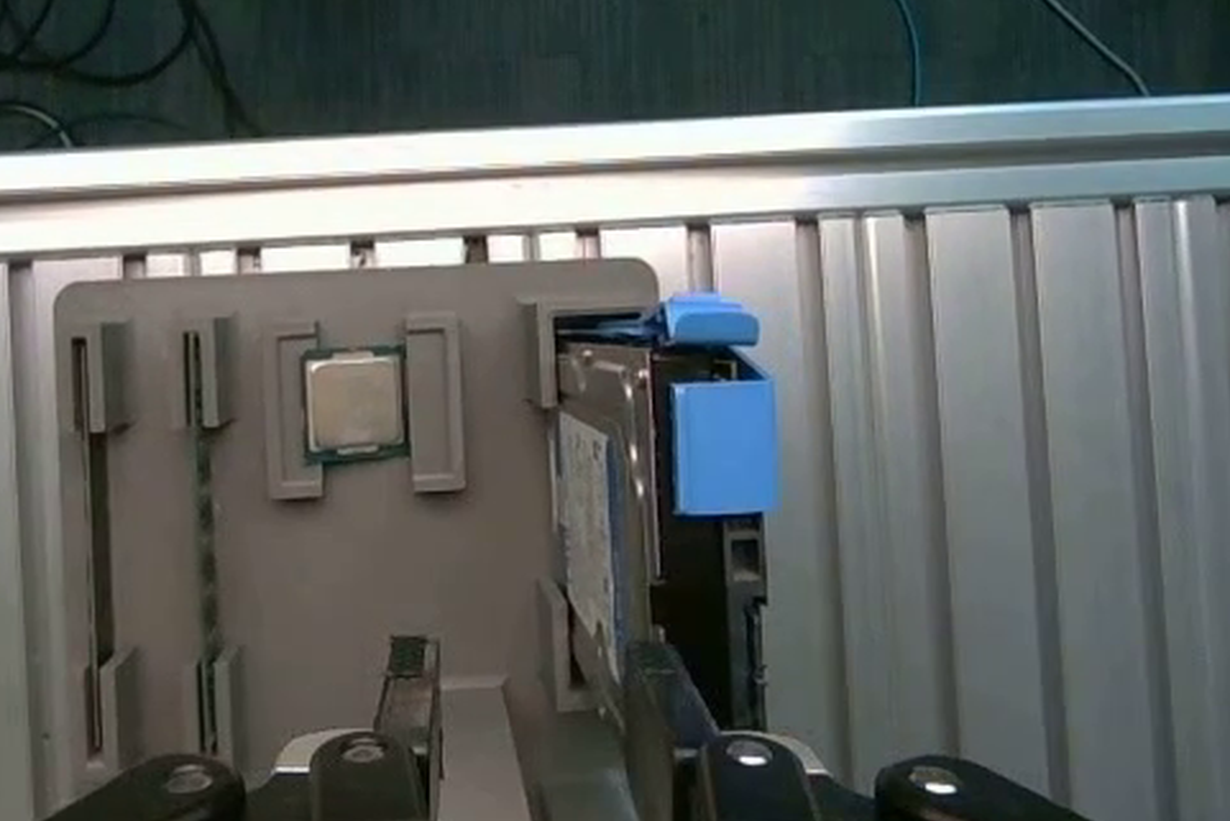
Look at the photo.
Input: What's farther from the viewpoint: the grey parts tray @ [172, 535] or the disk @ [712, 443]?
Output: The grey parts tray is deeper.
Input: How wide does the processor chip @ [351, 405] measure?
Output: It's about 3.2 cm across.
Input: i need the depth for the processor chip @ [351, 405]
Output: Somewhere near 33.9 cm.
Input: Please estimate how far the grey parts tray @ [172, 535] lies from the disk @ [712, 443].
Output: They're about 21.5 cm apart.
